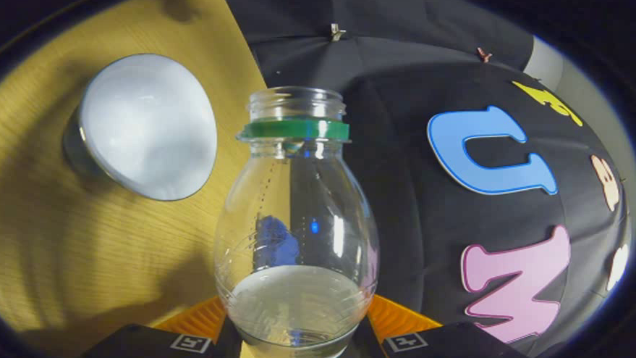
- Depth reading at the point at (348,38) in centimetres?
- 51cm
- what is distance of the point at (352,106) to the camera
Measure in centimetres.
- 55cm
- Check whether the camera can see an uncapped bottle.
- yes
